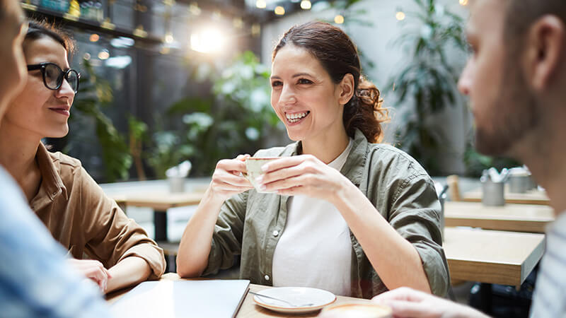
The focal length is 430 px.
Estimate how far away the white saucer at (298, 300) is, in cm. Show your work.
Opposite edges: (253, 299), (335, 299)
True span ≈ 20.4 cm
Apparent span = 335 − 253 = 82 px
Distance from the camera = focal length × true span ÷ apparent span = 430 × 20.4 ÷ 82 = 107.0 cm
